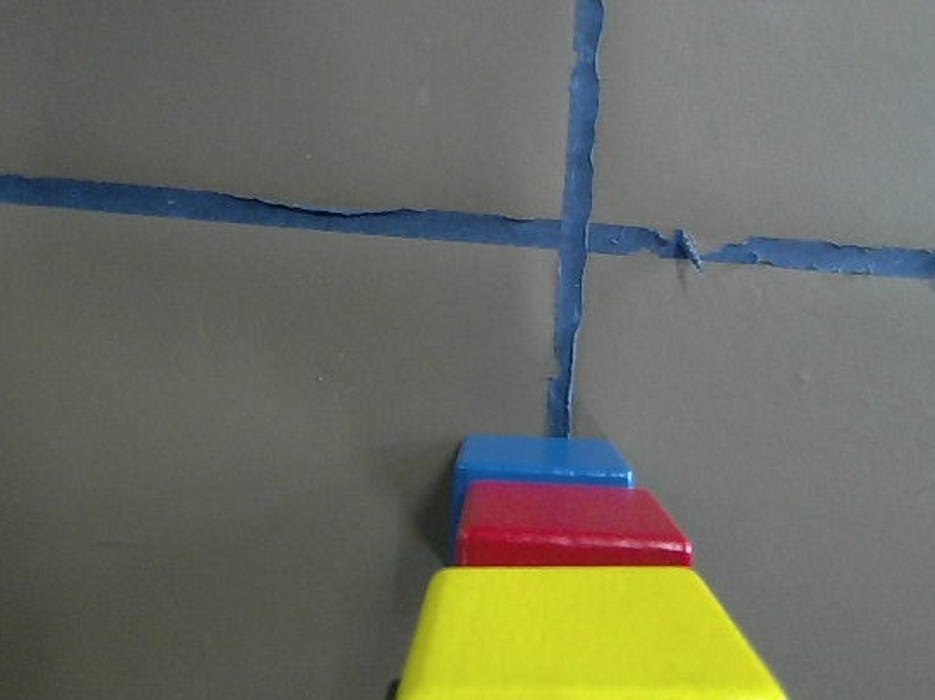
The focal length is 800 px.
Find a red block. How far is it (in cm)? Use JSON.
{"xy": [517, 524], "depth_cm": 17.6}
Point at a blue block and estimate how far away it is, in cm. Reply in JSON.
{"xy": [577, 460], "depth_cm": 23.1}
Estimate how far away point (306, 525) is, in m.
0.264
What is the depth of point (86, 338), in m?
0.263
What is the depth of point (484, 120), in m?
0.267
